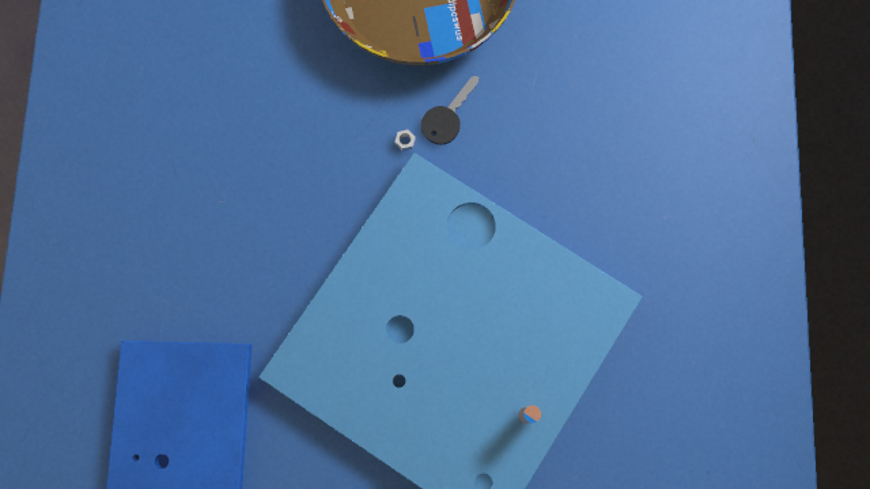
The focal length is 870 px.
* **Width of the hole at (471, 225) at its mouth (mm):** 34
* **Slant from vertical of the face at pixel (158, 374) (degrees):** 90
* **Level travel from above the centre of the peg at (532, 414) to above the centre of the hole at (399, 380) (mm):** 87
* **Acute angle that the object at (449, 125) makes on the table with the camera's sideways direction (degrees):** 63
